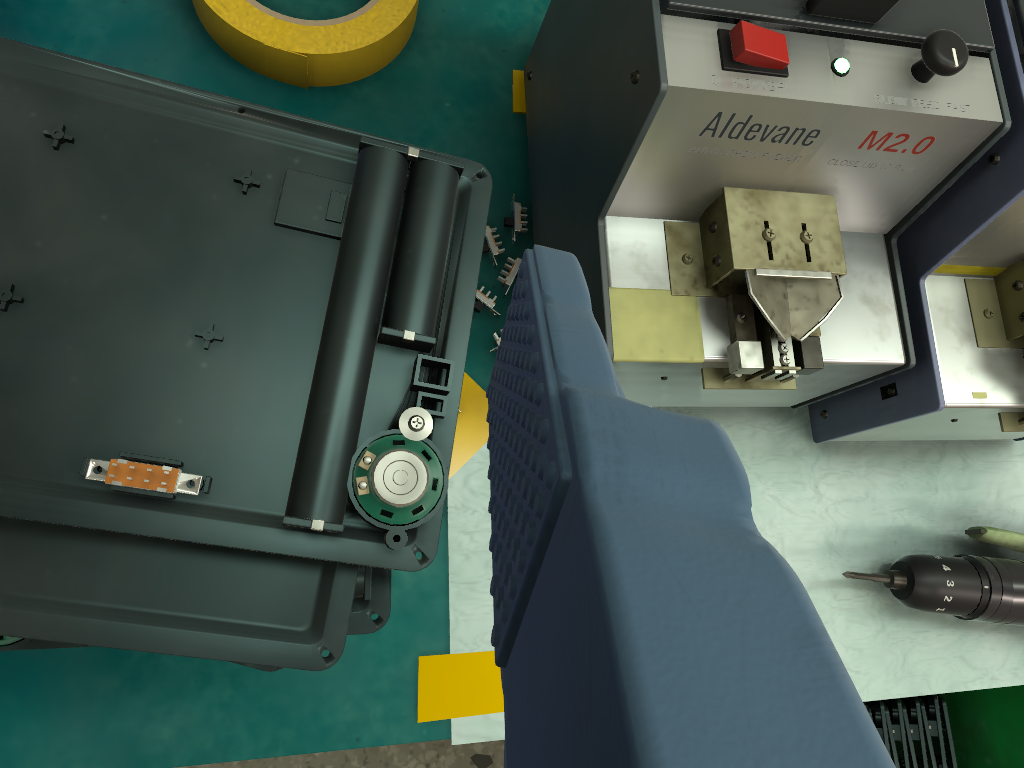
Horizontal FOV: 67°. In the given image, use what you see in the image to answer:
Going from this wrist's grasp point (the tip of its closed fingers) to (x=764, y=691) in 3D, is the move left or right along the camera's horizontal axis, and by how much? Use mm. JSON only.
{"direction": "right", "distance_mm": 21}

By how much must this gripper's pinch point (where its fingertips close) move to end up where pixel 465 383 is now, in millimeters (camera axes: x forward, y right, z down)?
(214, -20, 12)

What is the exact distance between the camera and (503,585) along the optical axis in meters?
0.10

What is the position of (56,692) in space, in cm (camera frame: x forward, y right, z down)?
(29.2, -17.4, 11.8)

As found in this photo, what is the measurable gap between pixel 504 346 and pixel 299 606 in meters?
0.11

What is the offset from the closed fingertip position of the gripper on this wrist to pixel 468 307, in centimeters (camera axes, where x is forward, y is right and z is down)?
(7.3, -1.0, -1.0)

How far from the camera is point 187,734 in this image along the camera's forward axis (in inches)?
11.78

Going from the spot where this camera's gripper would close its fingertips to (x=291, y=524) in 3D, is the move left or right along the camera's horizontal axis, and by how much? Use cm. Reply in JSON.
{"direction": "left", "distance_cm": 5.1}

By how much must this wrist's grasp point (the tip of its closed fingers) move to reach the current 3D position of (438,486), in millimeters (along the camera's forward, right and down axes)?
(55, -17, 39)

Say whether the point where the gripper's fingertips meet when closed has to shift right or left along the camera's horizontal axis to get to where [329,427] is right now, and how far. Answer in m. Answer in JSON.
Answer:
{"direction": "left", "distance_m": 0.044}

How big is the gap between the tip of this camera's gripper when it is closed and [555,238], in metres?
0.21

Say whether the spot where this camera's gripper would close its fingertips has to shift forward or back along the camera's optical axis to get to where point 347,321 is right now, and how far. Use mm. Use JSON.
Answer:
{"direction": "forward", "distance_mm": 55}

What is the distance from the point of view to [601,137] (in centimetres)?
29.0

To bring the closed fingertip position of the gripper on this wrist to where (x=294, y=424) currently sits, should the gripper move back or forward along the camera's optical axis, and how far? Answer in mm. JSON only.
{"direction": "forward", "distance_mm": 55}

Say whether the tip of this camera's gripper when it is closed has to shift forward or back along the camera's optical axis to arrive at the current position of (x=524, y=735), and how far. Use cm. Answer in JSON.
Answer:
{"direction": "back", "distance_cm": 6.5}

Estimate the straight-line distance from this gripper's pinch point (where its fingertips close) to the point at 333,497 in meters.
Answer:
0.07

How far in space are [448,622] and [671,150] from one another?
0.21 metres

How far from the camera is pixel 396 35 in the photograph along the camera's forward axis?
375 millimetres

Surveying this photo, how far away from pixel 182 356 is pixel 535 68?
257mm

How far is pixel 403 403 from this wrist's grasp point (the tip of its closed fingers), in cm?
7.2
